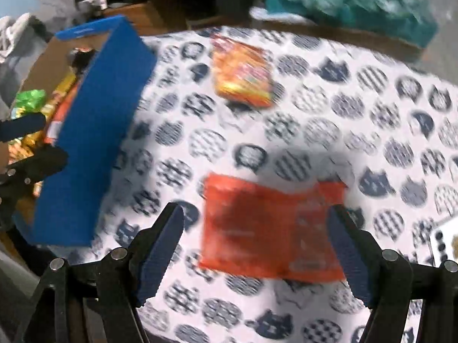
the worktop located at (397,130) or the red snack packet located at (270,232) farther away: worktop
the yellow-and-orange snack bag located at (243,75) width (real) (cm): 6.8
depth to the yellow-and-orange snack bag located at (243,75) (cm): 23.1
